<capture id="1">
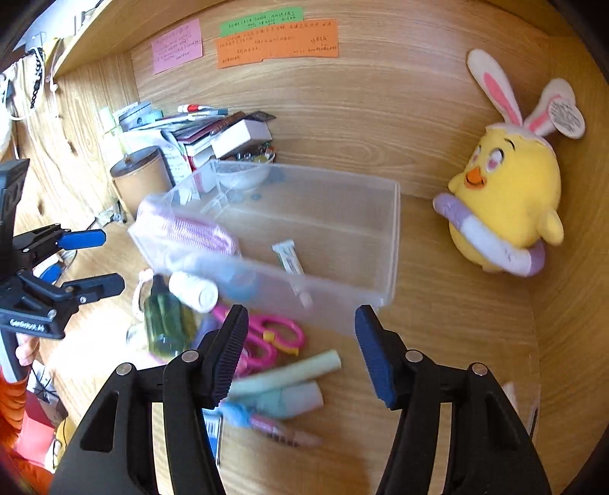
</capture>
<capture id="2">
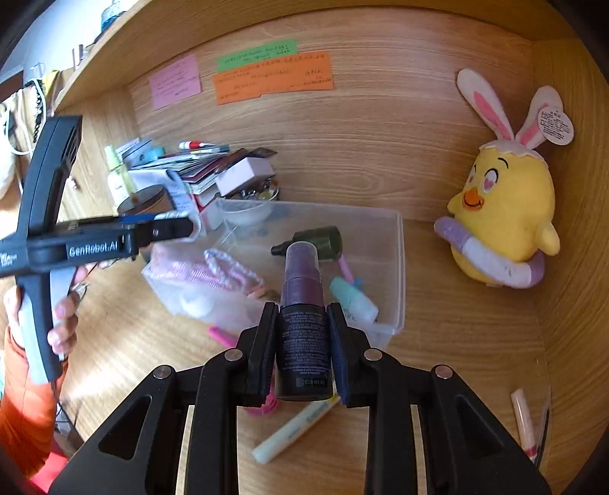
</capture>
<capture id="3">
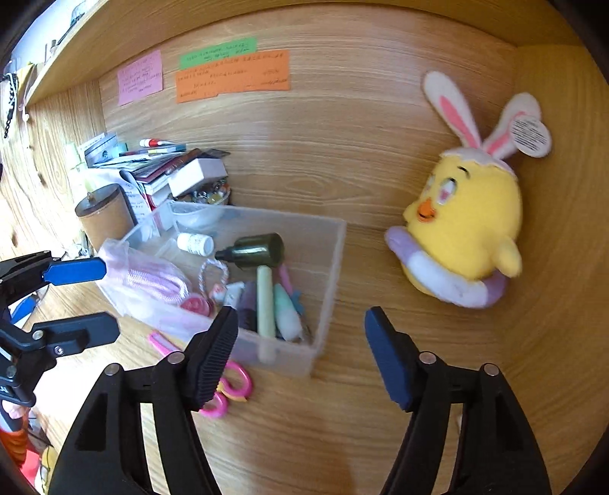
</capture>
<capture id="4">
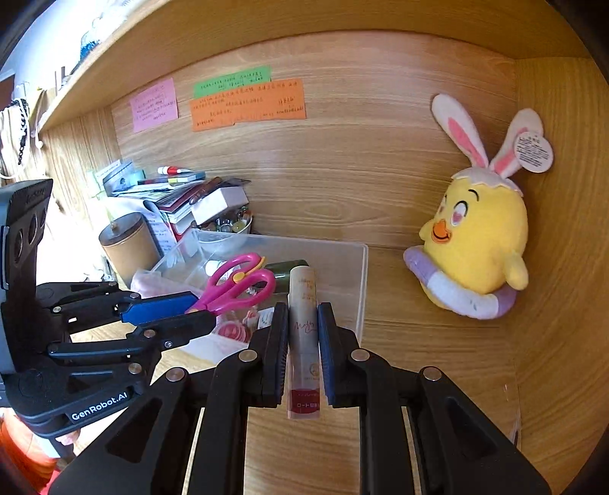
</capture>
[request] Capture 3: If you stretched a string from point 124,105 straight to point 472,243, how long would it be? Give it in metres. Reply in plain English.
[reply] The direct distance between point 124,105 and point 472,243 works out to 0.63 m.
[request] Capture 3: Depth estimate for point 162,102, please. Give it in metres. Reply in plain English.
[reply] Point 162,102 appears at a camera distance of 0.31 m.
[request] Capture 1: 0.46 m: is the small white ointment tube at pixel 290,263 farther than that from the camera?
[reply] No.
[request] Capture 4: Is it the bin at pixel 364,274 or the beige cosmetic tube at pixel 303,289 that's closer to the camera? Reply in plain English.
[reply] Of the bin at pixel 364,274 and the beige cosmetic tube at pixel 303,289, nearest the camera position is the beige cosmetic tube.
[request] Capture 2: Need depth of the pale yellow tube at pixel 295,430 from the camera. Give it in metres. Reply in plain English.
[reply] The pale yellow tube at pixel 295,430 lies at roughly 0.15 m from the camera.
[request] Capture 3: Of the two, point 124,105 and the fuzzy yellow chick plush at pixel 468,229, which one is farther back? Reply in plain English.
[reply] Of point 124,105 and the fuzzy yellow chick plush at pixel 468,229, the camera is farther from point 124,105.
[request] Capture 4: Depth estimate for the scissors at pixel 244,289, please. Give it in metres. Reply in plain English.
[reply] The depth of the scissors at pixel 244,289 is 0.17 m.
